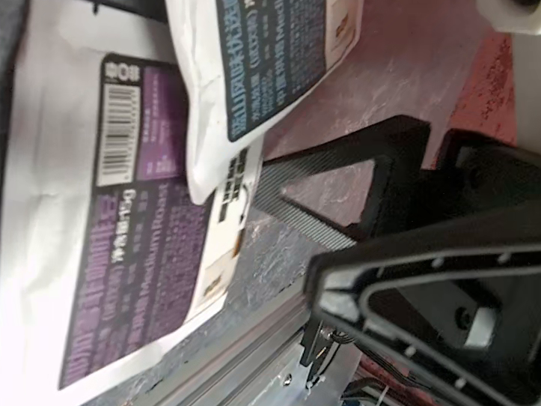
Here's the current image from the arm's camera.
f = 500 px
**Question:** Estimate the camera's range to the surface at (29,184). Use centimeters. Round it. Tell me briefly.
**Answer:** The camera sees the surface at (29,184) at a depth of 10 cm.

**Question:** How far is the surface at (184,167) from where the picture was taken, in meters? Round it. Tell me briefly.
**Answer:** From the lens, the surface at (184,167) is about 0.13 m away.

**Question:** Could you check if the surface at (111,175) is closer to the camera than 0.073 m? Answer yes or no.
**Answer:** no

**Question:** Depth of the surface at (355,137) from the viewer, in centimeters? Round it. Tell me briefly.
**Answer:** The camera is separated from the surface at (355,137) by 23 cm.

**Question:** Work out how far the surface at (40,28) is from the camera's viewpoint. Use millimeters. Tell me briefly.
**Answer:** The estimated depth of the surface at (40,28) from the camera is 91 mm.

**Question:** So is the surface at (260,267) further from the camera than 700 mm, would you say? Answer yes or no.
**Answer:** no

